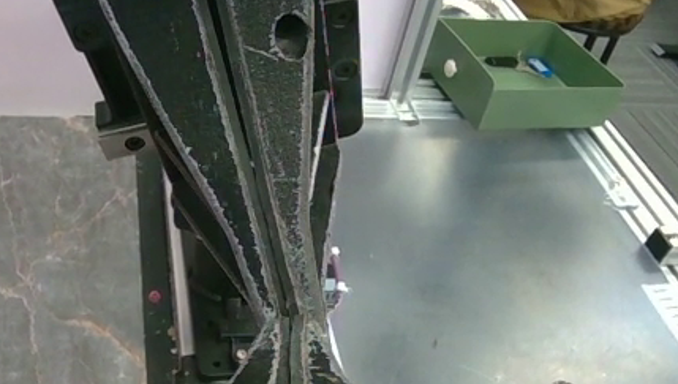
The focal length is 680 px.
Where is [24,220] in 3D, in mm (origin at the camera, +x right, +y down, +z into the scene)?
(-285, 26, 601)

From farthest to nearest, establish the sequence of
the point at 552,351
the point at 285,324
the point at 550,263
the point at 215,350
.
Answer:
the point at 550,263, the point at 552,351, the point at 215,350, the point at 285,324

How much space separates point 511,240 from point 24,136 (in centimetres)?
51.3

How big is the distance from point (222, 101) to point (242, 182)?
18mm

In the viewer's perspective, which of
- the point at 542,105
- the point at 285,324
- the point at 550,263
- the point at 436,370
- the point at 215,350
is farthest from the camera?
the point at 542,105

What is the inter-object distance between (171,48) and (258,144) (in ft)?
0.087

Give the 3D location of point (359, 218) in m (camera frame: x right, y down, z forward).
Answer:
(0.020, 0.028, 0.695)

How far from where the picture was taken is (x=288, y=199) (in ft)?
0.490

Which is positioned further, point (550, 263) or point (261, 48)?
point (550, 263)

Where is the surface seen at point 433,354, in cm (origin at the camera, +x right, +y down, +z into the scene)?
(8.1, 14.0, 58.1)

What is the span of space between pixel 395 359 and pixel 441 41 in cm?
47.2

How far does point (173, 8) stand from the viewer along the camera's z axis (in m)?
0.139

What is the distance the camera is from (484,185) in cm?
78.1

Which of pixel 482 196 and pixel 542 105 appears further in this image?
pixel 542 105

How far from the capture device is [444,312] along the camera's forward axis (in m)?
0.621

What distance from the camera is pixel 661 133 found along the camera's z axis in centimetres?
260.8

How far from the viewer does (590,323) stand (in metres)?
0.648

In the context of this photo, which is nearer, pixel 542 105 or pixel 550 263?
pixel 550 263

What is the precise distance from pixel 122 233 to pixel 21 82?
241 mm

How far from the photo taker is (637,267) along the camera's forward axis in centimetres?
72.6

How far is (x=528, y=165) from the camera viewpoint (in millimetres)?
828

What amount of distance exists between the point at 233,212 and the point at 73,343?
42.8 centimetres

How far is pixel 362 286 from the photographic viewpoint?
0.624 meters
